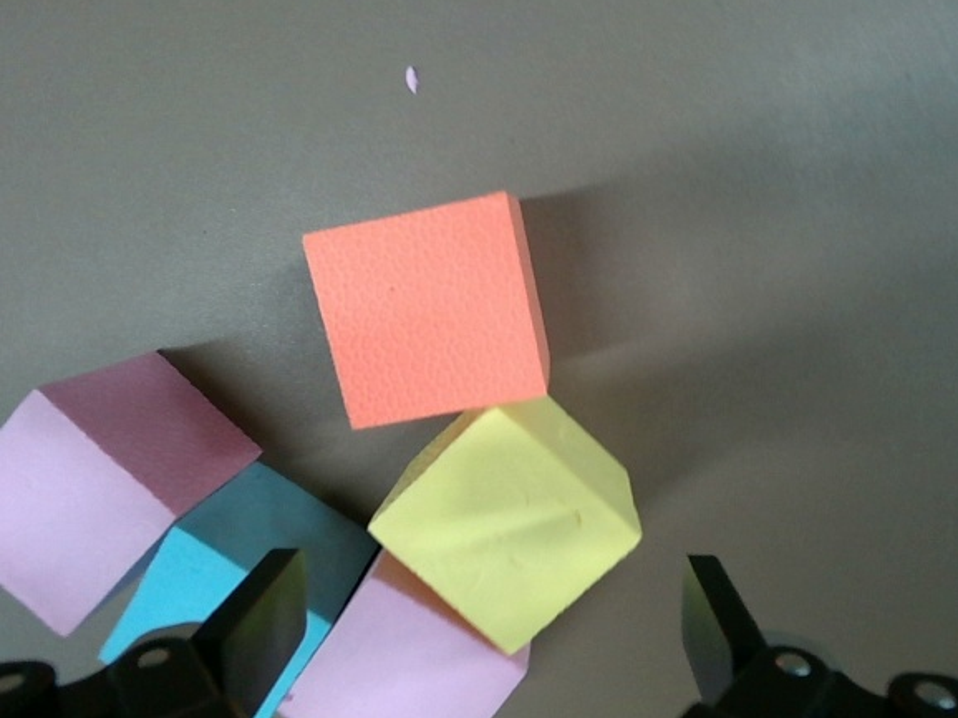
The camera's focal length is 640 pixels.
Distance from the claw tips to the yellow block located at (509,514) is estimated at 3.4 centimeters.
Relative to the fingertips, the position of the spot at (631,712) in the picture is lower.
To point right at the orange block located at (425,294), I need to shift 2.1 centimeters to the left and 7.4 centimeters up.
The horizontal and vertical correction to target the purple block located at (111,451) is 12.5 centimeters to the left and 2.4 centimeters up.
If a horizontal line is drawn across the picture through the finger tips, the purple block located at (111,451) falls above it.
